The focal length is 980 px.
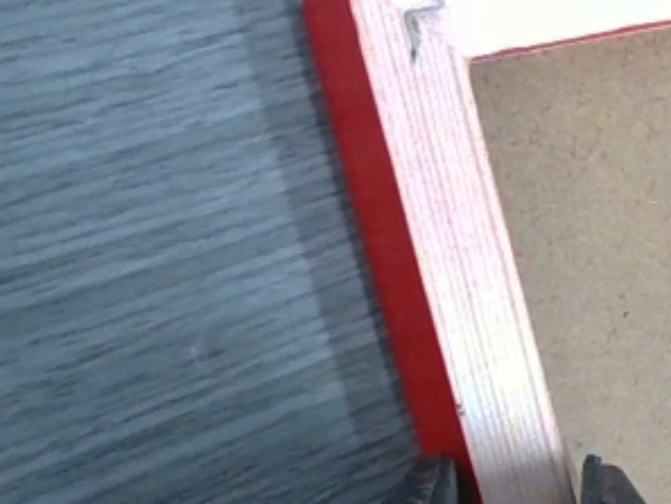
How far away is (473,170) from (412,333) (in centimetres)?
2.5

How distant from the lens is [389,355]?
153 millimetres

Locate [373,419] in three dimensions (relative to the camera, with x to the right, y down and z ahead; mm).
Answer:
(6, 26, 151)

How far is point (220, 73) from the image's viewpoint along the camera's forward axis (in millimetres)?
148

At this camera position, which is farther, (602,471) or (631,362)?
(631,362)

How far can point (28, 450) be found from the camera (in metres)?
0.14

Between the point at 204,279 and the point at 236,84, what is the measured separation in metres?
0.03

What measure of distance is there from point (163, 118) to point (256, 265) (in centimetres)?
2.4

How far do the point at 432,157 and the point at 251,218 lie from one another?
28 millimetres

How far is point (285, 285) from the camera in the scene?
5.85 inches

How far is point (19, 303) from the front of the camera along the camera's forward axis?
13.9cm

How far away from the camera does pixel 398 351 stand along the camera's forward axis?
0.15 metres

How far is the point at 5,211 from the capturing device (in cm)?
13.9

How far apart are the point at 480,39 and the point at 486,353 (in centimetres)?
4.5

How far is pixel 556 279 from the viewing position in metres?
0.15

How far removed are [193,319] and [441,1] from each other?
0.187 ft

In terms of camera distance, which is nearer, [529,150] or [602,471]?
[602,471]

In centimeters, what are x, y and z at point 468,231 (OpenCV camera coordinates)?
(1.9, -0.3, 14.0)

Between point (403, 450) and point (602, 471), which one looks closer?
point (602, 471)

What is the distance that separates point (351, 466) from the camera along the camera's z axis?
15.0 centimetres

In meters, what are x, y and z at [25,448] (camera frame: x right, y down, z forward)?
(-0.040, 0.027, 0.137)
